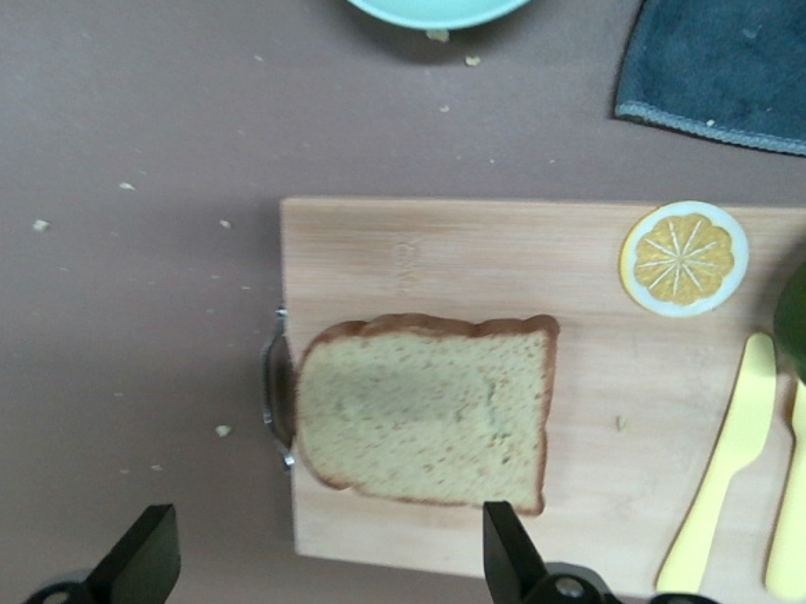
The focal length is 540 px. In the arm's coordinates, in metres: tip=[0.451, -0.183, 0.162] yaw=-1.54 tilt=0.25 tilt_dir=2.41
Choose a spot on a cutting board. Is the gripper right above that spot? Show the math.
Cutting board: pixel (644, 380)
Where the gripper would land: (387, 356)
Offset right in the image: about 0.138 m
Offset up in the image: about -0.012 m
Image right, in the arm's axes = (cos(yaw), sin(yaw)) = (cos(-1.54), sin(-1.54)) = (0.031, -1.000)
Image up, in the arm's axes = (-sin(yaw), cos(yaw)) = (1.000, 0.031)
Move = offset right * image right + offset up * image up = 0.138 * (0.031, -1.000) + (-0.012) * (1.000, 0.031) = (-0.008, -0.138) m
Goal = tip + move = (0.451, -0.183) + (-0.008, -0.138) = (0.443, -0.321) m
Distance to move = sqrt((-0.008)^2 + (-0.138)^2) = 0.138 m
Lined up (within 0.02 m)? 0.138 >= 0.02, so no
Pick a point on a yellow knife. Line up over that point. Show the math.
Yellow knife: pixel (752, 404)
Where the gripper would land: (387, 356)
Offset right in the image: about 0.192 m
Offset up in the image: about -0.021 m
Image right, in the arm's axes = (cos(yaw), sin(yaw)) = (cos(-1.54), sin(-1.54)) = (0.031, -1.000)
Image up, in the arm's axes = (-sin(yaw), cos(yaw)) = (1.000, 0.031)
Move = offset right * image right + offset up * image up = 0.192 * (0.031, -1.000) + (-0.021) * (1.000, 0.031) = (-0.015, -0.193) m
Goal = tip + move = (0.451, -0.183) + (-0.015, -0.193) = (0.436, -0.376) m
Distance to move = sqrt((-0.015)^2 + (-0.193)^2) = 0.194 m
Already lined up (within 0.02 m)? 0.194 >= 0.02, so no
